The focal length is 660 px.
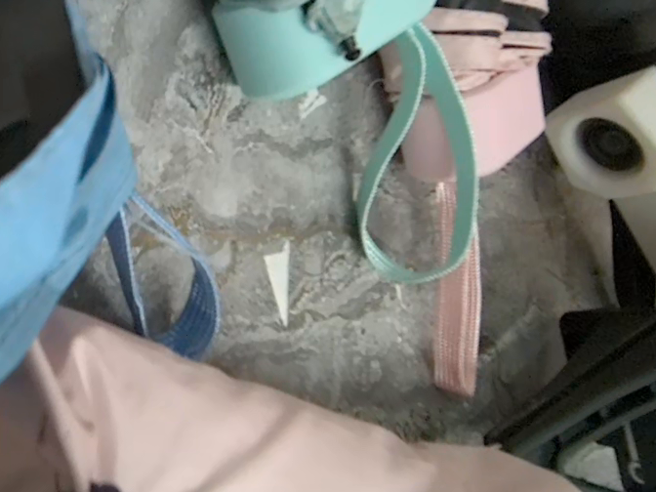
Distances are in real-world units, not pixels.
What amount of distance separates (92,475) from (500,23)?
0.493 feet

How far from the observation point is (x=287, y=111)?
0.180m

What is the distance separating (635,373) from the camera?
0.239m

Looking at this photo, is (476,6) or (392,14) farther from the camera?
(476,6)

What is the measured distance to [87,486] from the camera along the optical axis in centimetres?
9.4

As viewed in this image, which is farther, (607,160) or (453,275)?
(607,160)

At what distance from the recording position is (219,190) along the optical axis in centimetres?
16.2

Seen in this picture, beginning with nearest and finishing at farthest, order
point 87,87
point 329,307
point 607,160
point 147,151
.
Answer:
point 87,87 → point 147,151 → point 329,307 → point 607,160

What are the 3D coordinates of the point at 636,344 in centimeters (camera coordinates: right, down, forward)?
(8.6, 2.5, 25.1)

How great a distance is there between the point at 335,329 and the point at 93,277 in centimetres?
8.2

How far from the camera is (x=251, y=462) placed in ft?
0.415

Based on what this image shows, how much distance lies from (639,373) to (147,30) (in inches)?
6.79

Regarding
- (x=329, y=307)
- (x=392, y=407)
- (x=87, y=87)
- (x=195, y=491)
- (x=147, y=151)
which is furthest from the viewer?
(x=392, y=407)

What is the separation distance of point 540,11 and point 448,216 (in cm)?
6.0

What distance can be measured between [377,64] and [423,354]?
3.35 inches

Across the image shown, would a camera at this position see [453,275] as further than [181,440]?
Yes

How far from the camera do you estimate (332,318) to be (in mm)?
198

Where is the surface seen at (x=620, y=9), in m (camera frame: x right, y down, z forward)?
(0.095, -0.078, 0.268)

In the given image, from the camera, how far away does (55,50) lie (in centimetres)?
6.4

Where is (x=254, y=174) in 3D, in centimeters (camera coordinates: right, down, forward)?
(-1.9, -1.7, 17.2)

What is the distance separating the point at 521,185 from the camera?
28.2cm

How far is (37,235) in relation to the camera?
56 millimetres

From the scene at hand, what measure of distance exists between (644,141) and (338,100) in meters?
0.092
